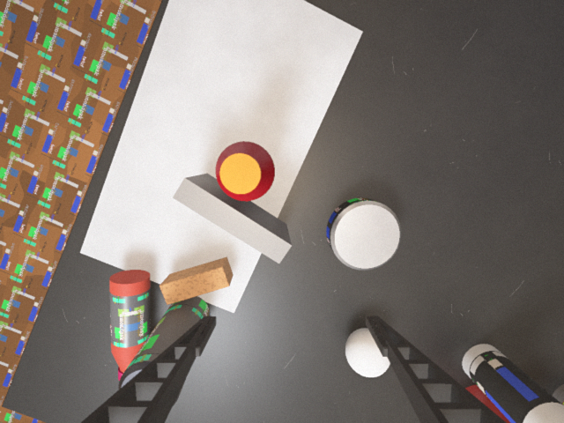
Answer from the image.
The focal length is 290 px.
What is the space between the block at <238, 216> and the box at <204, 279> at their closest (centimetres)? 5.6 centimeters
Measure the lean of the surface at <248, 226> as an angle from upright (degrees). 90°
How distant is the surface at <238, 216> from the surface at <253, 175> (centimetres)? 6.3 centimeters
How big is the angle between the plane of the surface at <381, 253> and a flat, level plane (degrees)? 0°
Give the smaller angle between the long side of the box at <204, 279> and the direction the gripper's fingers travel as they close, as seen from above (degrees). 16°
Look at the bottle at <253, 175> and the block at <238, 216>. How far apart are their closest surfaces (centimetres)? 0.8 centimeters
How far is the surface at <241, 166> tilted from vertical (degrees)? 90°
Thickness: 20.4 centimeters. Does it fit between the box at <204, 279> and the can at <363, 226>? no
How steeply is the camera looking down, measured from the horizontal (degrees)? 80°
